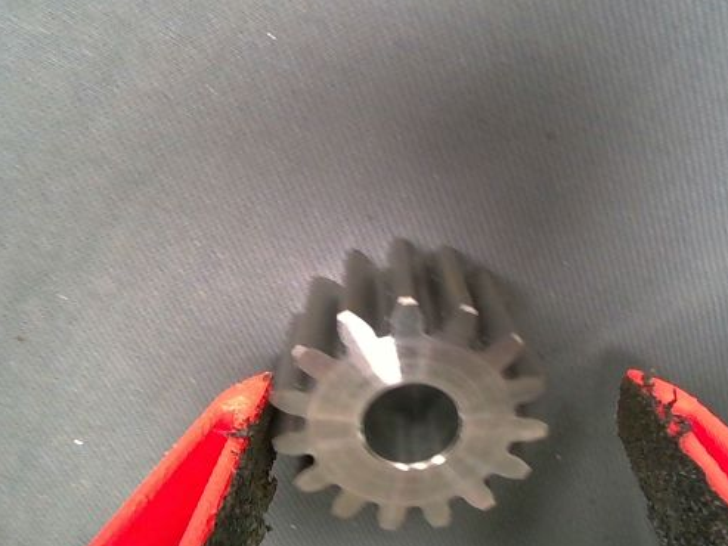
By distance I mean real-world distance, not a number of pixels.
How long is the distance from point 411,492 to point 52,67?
0.282 feet

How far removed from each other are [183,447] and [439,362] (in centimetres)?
3.5

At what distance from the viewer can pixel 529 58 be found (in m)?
0.09

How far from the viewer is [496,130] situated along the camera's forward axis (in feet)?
0.31

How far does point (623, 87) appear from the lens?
0.09 metres

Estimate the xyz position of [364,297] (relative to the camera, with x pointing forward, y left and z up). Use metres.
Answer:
(0.088, 0.000, -0.004)

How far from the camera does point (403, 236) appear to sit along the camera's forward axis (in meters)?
0.10

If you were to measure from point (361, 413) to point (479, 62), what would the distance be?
5.7cm

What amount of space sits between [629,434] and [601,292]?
0.085 ft

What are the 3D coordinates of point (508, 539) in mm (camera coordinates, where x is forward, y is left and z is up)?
(128, -33, -60)

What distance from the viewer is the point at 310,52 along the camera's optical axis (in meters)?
0.09

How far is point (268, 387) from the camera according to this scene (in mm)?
88

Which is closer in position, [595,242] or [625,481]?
[595,242]

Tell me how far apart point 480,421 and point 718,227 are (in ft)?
0.19

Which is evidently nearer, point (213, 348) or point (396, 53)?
point (396, 53)

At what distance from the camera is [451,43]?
0.09 m

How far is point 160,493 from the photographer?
69mm

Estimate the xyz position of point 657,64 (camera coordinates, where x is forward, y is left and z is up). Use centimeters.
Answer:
(8.9, -4.8, 3.4)

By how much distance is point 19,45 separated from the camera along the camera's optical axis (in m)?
0.09

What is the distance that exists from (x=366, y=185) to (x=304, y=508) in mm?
72
